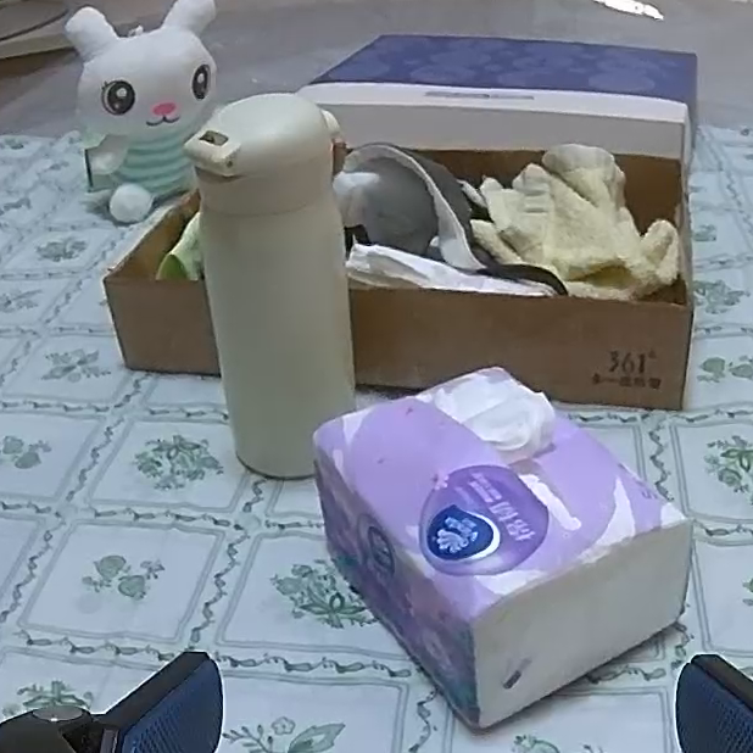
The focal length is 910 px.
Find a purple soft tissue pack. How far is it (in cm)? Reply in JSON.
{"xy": [489, 529], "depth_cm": 31.5}
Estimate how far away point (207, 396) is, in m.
0.518
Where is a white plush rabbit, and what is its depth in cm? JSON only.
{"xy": [144, 83], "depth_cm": 66.2}
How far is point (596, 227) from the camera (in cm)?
52.7
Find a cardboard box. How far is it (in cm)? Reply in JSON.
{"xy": [584, 352], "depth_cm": 47.3}
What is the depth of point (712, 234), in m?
0.638
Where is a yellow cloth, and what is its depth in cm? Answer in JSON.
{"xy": [563, 215], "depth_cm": 54.8}
